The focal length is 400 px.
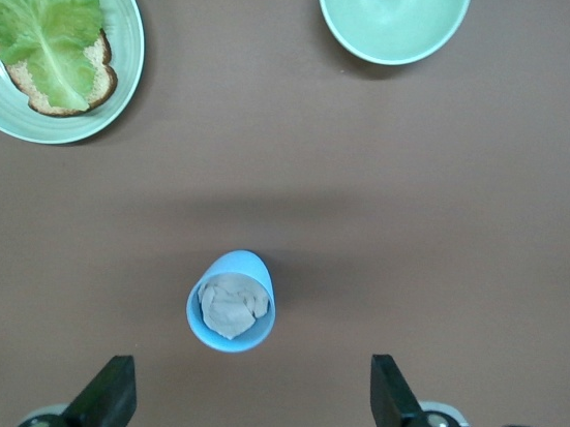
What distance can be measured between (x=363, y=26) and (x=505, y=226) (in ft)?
0.88

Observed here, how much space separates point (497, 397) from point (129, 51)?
57.8cm

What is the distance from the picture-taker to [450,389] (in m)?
0.49

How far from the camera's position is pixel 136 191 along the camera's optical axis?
1.423ft

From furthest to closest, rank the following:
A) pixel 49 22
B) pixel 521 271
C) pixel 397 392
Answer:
pixel 521 271 → pixel 49 22 → pixel 397 392

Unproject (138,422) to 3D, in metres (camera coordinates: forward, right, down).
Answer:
(0.491, -0.182, 0.259)

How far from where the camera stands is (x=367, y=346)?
18.70 inches

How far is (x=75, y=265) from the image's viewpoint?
1.473 ft

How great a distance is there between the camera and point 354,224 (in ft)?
1.46

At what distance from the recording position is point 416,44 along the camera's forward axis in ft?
1.25

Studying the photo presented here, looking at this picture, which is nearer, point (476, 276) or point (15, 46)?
point (15, 46)

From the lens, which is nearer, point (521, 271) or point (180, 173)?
point (180, 173)

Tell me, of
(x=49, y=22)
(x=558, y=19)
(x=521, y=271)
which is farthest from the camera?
(x=521, y=271)

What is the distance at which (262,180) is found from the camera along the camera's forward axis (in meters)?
0.43

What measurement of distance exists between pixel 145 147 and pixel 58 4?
0.489ft

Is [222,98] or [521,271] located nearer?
[222,98]

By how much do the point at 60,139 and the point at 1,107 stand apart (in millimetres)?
69

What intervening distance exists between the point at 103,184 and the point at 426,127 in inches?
13.86

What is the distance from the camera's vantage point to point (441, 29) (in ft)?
1.21

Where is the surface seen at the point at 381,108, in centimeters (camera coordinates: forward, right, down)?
(42.1, 10.1, -11.1)

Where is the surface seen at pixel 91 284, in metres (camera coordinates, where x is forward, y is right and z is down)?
(0.454, -0.222, 0.082)

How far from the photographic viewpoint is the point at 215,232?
0.45 m

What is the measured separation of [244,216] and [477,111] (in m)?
0.27
